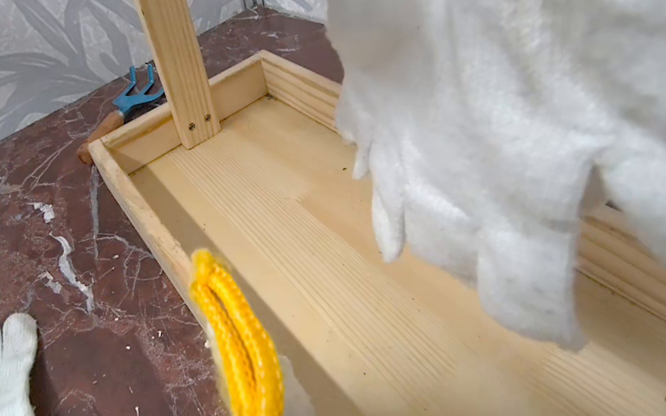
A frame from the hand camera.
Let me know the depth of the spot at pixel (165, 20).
398 millimeters, roughly.

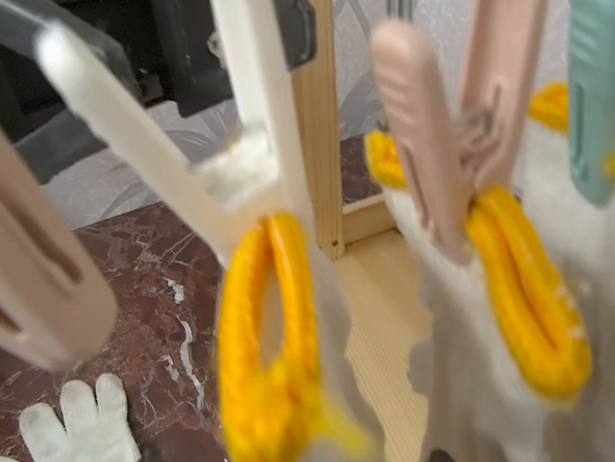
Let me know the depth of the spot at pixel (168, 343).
476 millimeters, roughly.

